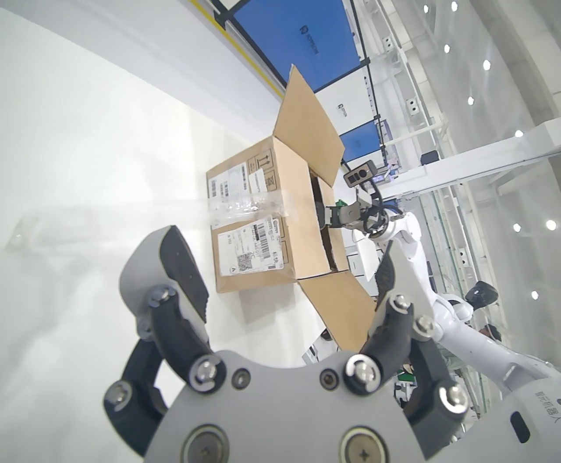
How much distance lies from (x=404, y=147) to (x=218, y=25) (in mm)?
5076

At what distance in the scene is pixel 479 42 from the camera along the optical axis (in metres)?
3.64

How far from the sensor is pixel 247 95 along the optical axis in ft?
6.48

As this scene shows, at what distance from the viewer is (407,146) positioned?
5257 millimetres

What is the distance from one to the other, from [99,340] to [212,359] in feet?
0.83

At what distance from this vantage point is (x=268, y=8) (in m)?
1.79

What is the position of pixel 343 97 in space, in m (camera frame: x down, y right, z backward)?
(-1.959, 0.836, -3.008)

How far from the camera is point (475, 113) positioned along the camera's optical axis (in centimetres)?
439.4

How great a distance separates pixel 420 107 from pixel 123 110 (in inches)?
242.66

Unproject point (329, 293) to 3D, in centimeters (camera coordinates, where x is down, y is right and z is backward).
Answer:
(9.9, 7.0, -33.4)

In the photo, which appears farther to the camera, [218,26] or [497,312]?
[497,312]

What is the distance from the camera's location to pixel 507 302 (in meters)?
4.42

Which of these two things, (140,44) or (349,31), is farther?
(349,31)

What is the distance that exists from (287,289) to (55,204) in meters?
0.48

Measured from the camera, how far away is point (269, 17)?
1868mm

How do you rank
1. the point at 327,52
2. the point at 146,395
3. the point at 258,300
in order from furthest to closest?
the point at 327,52 > the point at 258,300 > the point at 146,395

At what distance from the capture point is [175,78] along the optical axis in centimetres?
124.1
